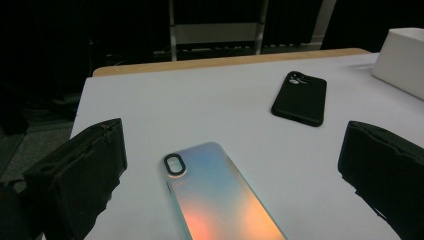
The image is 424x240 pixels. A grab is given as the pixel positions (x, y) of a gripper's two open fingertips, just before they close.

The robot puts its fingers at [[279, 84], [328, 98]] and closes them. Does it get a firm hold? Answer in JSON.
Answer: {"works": true}

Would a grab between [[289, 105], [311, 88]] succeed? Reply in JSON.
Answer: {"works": false, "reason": "too_narrow"}

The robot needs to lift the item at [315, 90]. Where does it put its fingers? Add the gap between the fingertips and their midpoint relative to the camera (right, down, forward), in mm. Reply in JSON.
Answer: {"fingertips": [[276, 90], [328, 103]], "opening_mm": 90, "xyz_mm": [159, -42, 385]}

